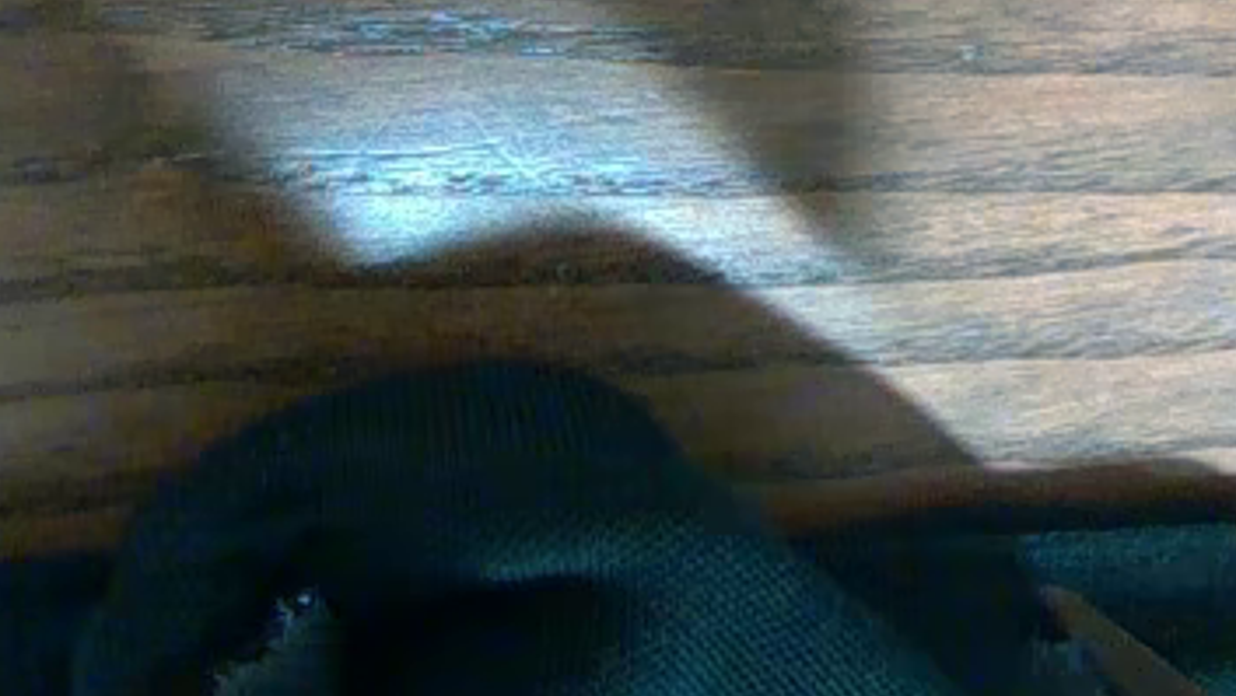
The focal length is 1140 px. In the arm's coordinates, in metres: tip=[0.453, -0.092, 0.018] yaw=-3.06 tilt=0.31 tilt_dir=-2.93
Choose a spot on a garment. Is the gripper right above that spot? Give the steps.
Garment: at (442, 645)
Where the gripper would land: (636, 620)
Gap right in the image ≈ -0.016 m
Gap up in the image ≈ -0.004 m
Image right, in the arm's axes = (cos(yaw), sin(yaw)) = (cos(-3.06), sin(-3.06)) = (-0.997, -0.082)
Image up, in the arm's axes = (-sin(yaw), cos(yaw)) = (0.082, -0.997)
Move = gap right * image right + gap up * image up = -0.016 * (-0.997, -0.082) + (-0.004) * (0.082, -0.997) = (0.016, 0.005) m
Target = tip + move = (0.453, -0.092) + (0.016, 0.005) = (0.469, -0.087) m
Distance to move = sqrt(0.016^2 + 0.005^2) = 0.017 m
Lined up (within 0.02 m)? 0.017 < 0.02, so yes
